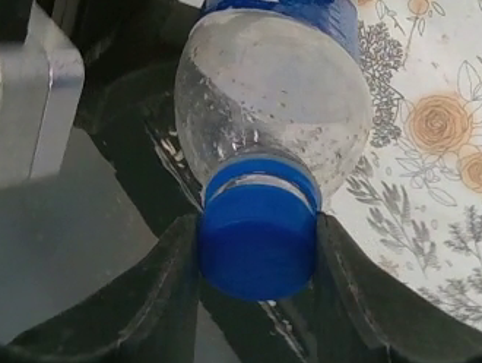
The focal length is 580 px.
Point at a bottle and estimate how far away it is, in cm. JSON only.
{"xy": [272, 98], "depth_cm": 17.5}
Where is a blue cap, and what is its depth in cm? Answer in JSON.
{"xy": [256, 226], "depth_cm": 13.0}
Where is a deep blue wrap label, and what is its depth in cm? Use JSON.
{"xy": [327, 13], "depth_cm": 22.5}
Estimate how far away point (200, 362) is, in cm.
9.7
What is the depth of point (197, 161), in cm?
18.5
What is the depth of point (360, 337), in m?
0.075
